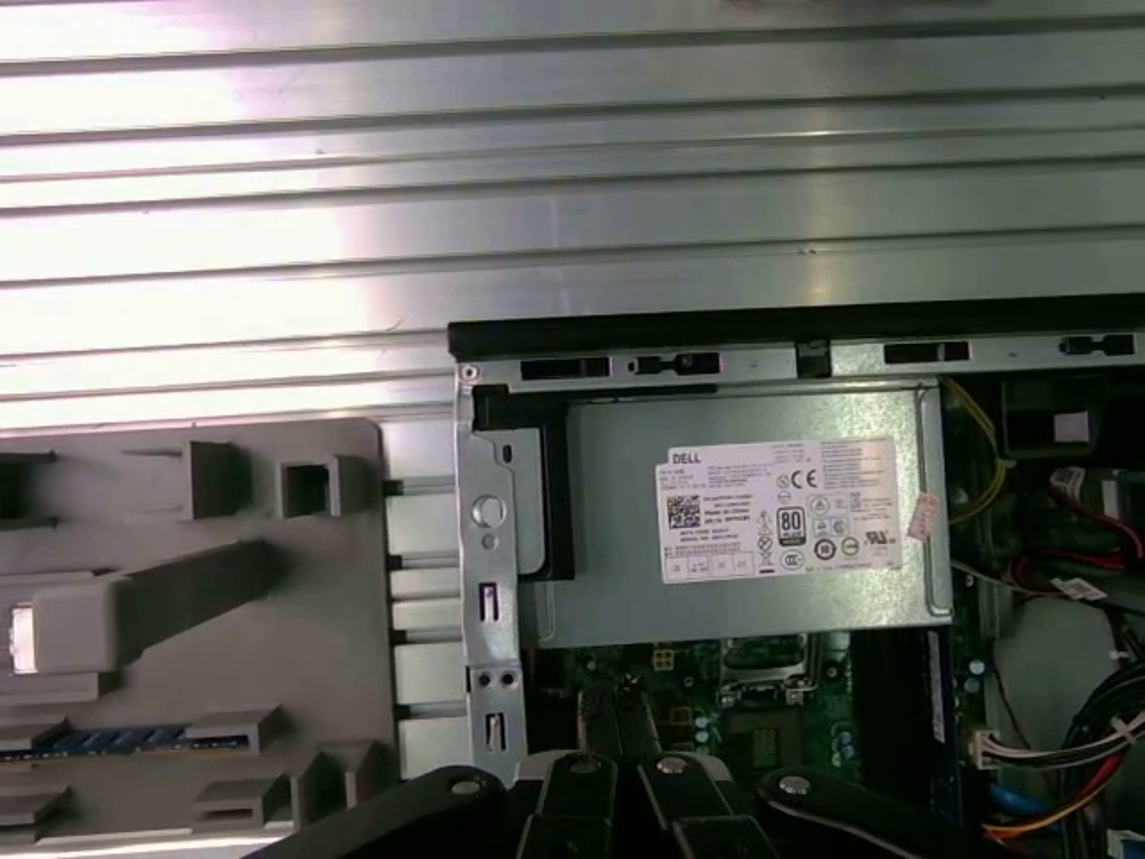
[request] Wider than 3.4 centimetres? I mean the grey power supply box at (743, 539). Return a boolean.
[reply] true
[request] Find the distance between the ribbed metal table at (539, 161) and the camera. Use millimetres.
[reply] roughly 387 millimetres
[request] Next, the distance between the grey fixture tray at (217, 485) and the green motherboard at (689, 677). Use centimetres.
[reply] roughly 25.8 centimetres
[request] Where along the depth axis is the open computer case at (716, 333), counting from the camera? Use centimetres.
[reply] roughly 21.3 centimetres
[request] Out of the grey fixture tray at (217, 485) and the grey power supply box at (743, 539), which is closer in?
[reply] the grey power supply box
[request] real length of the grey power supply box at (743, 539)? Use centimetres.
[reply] roughly 10.9 centimetres
